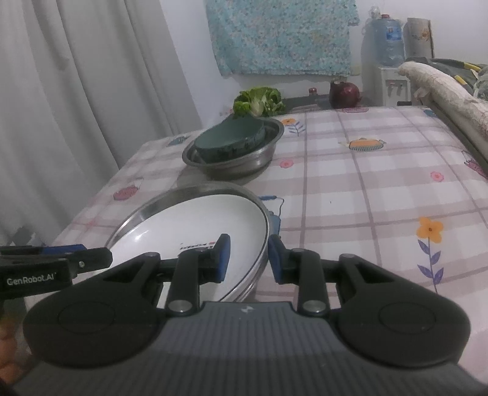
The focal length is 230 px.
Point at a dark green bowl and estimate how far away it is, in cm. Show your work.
Location: (234, 138)
Endpoints: (196, 151), (264, 126)
Size in the image = sqrt((264 - 196)**2 + (151 - 126)**2) = 72 px
Actual size ~ 10.6 cm
Depth = focal length * actual size / size in the image = 230 * 10.6 / 72 = 33.9 cm
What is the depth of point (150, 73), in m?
1.503
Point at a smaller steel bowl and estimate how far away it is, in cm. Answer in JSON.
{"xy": [236, 168], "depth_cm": 31.3}
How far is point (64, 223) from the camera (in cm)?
96.3
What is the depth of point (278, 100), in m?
0.694
